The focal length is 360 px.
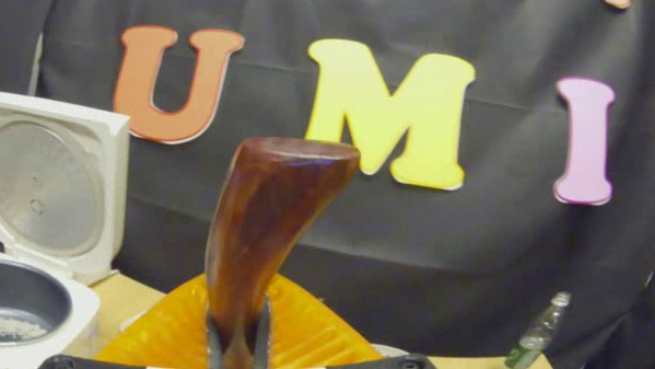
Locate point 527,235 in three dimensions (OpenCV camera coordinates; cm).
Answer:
(44.7, 14.1, 67.1)

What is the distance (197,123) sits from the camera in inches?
27.56

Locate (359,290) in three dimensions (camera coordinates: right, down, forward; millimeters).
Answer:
(76, 249, 702)

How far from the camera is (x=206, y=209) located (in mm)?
711

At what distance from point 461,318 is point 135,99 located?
937 mm

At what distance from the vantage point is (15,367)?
0.573 feet

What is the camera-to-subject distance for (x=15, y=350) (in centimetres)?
19.3

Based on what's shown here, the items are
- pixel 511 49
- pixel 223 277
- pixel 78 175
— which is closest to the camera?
pixel 223 277

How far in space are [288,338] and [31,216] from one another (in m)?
0.38

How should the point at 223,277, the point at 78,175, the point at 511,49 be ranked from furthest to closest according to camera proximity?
the point at 511,49, the point at 78,175, the point at 223,277

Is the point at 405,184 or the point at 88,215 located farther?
the point at 405,184

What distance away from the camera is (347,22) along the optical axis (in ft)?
2.24

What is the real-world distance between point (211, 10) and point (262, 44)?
0.17 meters

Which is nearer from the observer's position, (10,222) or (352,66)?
(10,222)

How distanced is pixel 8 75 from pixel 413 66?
0.98 m

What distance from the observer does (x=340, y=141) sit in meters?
0.70

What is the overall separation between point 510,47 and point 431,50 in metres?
0.20

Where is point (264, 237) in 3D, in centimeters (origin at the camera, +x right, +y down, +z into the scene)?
(-1.5, 1.4, 8.3)

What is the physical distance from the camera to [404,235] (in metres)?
0.69

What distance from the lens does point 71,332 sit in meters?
0.26

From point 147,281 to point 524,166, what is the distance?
2.917 feet

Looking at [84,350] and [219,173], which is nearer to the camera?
[84,350]

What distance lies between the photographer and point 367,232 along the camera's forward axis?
697 millimetres
